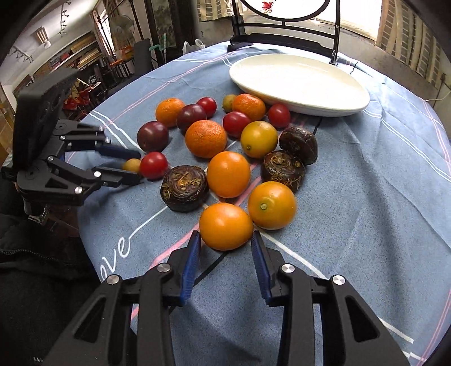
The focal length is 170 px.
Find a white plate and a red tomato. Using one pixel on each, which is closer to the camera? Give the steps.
White plate: pixel (312, 87), depth: about 24.9 cm
Red tomato: pixel (154, 165), depth: about 16.6 cm
Depths: 16.6 < 24.9
Closer: red tomato
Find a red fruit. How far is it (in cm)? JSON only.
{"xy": [279, 116], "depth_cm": 18.6}
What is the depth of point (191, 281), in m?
0.08
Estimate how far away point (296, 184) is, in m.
0.14
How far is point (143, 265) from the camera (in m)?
0.12
